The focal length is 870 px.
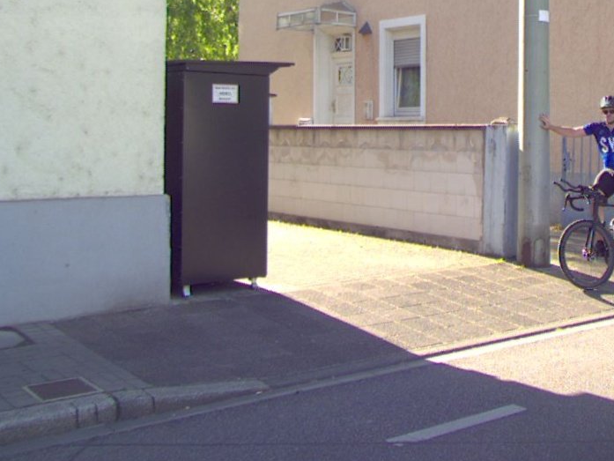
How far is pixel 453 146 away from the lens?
34.1 ft

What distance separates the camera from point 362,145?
38.8ft

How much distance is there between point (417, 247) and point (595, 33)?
15.7 ft

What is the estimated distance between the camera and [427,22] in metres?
15.5

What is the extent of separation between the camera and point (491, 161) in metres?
9.87

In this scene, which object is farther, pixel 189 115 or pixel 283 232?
pixel 283 232

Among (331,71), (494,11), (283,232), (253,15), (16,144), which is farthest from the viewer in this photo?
(253,15)

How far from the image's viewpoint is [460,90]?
15.0 m

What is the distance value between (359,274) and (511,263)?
1.81 meters

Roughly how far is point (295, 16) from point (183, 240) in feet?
37.4

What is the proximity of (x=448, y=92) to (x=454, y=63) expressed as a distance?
1.72 ft

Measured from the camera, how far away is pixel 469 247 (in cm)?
1016

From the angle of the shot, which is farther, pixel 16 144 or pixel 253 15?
pixel 253 15

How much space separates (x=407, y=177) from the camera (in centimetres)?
1111

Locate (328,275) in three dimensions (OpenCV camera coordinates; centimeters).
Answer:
(22, 41, 854)

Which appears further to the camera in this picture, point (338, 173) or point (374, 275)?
point (338, 173)

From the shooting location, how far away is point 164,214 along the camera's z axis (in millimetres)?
7309

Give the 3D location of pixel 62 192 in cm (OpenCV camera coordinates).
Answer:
(-186, -29, 691)

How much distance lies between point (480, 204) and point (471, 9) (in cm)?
567

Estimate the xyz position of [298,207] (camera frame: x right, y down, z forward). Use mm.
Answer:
(-114, -338, 13192)

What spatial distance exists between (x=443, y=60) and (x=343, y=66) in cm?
345

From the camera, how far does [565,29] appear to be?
13.0 meters

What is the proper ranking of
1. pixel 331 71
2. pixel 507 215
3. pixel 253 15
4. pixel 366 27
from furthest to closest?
pixel 253 15
pixel 331 71
pixel 366 27
pixel 507 215
